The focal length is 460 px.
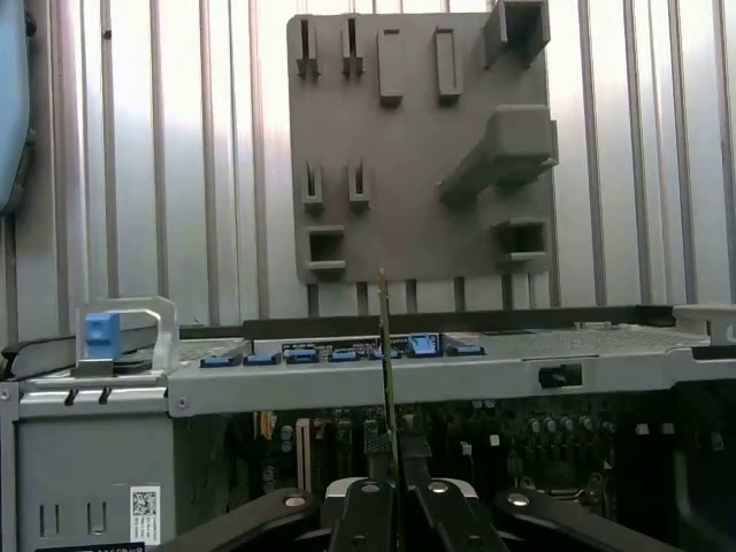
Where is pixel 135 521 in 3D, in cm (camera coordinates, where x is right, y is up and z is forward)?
(-10.1, -10.4, 19.7)

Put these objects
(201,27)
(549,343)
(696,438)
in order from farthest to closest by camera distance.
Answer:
(201,27)
(696,438)
(549,343)

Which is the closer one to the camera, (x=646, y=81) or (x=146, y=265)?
(x=146, y=265)

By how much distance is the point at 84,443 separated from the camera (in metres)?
0.196

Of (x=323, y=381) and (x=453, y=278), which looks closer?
(x=323, y=381)

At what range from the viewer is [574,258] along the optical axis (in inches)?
14.84

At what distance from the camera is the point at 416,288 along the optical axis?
1.216 ft

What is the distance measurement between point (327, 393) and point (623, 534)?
0.129m

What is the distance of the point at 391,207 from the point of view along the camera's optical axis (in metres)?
0.365

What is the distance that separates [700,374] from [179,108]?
0.393 meters

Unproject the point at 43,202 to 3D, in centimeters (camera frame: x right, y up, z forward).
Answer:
(-25.7, 6.3, 35.8)

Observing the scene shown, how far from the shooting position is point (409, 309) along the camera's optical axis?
370mm

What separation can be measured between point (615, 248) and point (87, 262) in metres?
0.430

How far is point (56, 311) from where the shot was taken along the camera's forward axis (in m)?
0.355

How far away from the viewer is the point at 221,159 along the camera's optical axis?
366mm

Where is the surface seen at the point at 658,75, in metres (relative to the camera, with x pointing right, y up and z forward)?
(0.251, 0.178, 0.386)

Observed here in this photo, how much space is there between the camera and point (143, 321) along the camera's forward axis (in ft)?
0.757

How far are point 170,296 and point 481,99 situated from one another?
0.296 m

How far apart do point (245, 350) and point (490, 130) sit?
0.203 metres

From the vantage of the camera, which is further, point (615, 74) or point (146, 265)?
point (615, 74)

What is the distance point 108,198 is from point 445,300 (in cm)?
28.3

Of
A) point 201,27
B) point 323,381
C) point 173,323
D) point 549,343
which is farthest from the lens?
point 201,27

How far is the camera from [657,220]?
1.251 feet
